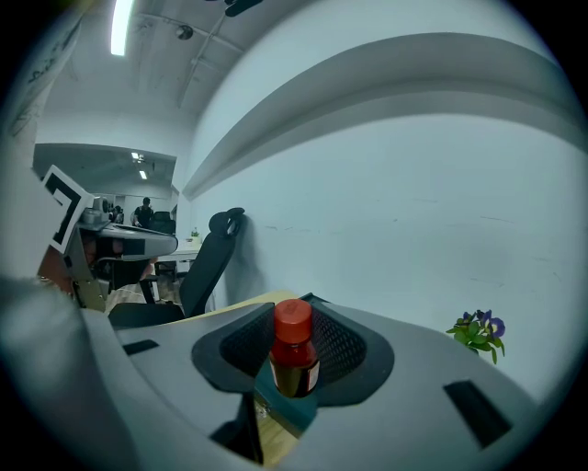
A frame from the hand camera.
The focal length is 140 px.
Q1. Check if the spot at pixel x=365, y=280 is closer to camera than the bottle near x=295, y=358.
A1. No.

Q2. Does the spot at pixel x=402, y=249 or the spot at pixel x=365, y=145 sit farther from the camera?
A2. spot at pixel x=365, y=145

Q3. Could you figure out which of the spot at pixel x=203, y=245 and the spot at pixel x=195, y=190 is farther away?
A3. spot at pixel x=195, y=190

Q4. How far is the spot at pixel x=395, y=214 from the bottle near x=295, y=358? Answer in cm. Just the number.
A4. 36.6

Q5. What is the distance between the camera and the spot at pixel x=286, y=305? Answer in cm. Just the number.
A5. 10.9

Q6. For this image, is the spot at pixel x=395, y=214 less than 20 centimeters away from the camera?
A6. No.

